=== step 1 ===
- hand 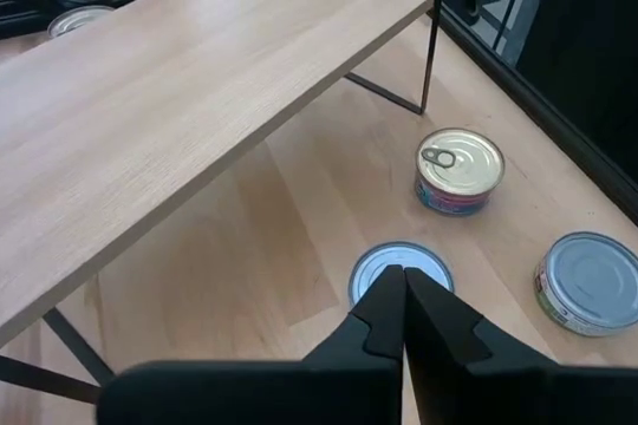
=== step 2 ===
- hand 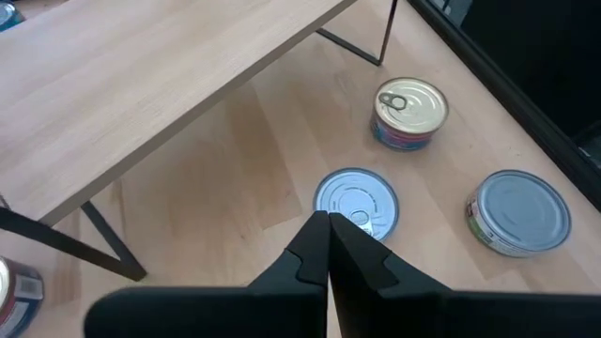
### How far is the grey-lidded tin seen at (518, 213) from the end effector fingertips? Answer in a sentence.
Measured from the fingertips, the grey-lidded tin seen at (518, 213) is 267mm away.

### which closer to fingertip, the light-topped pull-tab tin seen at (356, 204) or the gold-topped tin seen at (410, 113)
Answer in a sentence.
For the light-topped pull-tab tin seen at (356, 204) versus the gold-topped tin seen at (410, 113), the item nearer the tool tip is the light-topped pull-tab tin.

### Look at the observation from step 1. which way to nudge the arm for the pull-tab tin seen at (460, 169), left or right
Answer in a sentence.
Relative to the end effector, the pull-tab tin seen at (460, 169) falls on the right.

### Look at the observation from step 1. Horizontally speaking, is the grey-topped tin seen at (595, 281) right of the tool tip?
yes

